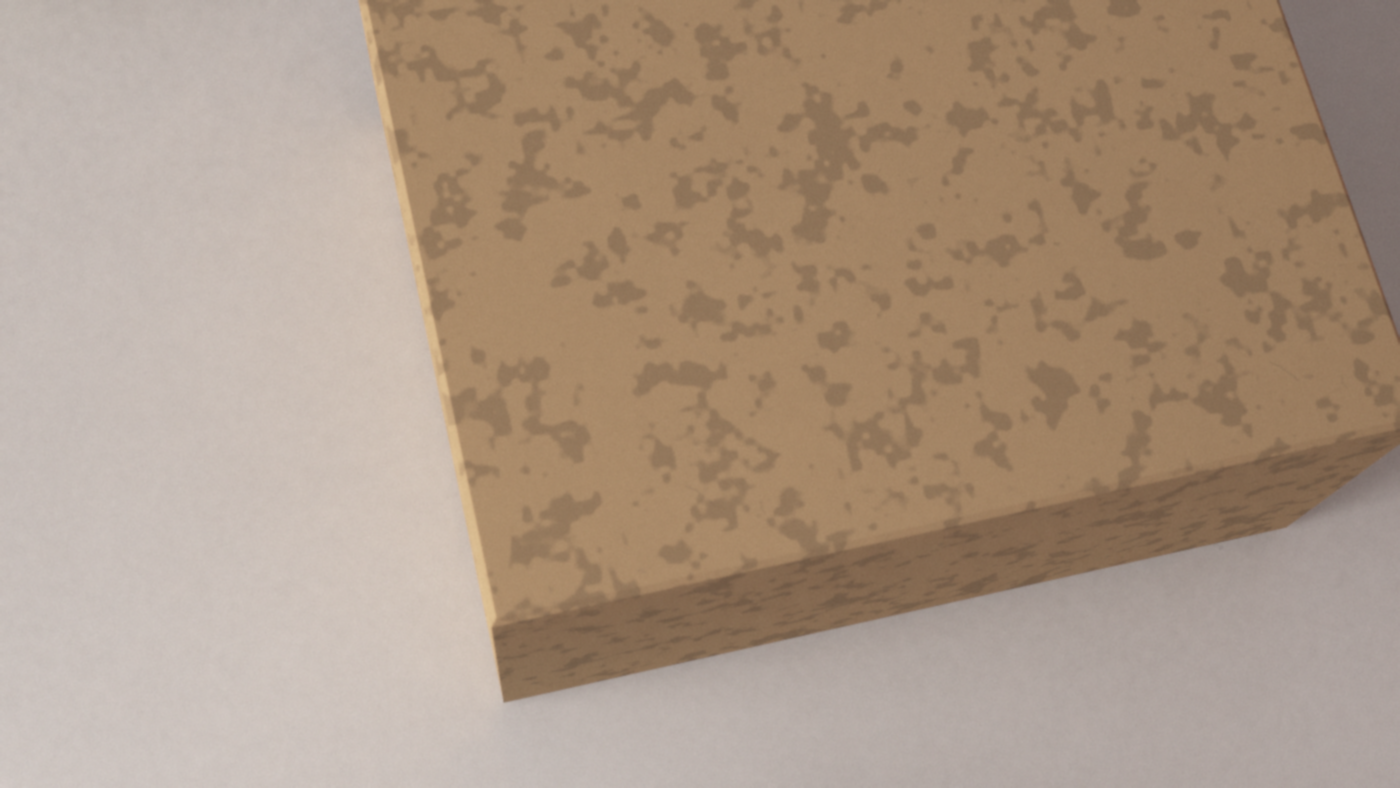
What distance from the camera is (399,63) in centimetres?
25.4

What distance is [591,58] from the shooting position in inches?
10.09

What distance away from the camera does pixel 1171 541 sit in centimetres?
28.7

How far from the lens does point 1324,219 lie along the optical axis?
256 millimetres

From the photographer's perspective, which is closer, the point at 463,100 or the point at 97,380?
the point at 463,100

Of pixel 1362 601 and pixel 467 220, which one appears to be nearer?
pixel 467 220

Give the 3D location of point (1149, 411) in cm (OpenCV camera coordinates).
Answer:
(5.4, 0.2, 24.7)

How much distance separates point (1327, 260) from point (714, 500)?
0.272 feet

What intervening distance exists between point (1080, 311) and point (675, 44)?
6.1 centimetres

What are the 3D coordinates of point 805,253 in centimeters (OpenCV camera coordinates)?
(1.3, -1.7, 25.0)

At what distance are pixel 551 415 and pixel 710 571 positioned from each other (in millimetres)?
26

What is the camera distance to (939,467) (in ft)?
0.796

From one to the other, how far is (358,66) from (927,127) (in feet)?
0.329

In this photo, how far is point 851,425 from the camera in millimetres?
244

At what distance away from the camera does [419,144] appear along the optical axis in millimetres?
251

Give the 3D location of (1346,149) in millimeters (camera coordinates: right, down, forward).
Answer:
(101, -38, 320)

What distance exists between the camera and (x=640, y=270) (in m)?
0.248

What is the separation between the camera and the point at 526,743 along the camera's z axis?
0.283 m

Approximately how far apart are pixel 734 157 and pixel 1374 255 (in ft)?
0.383

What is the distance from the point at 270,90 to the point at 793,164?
0.320 ft
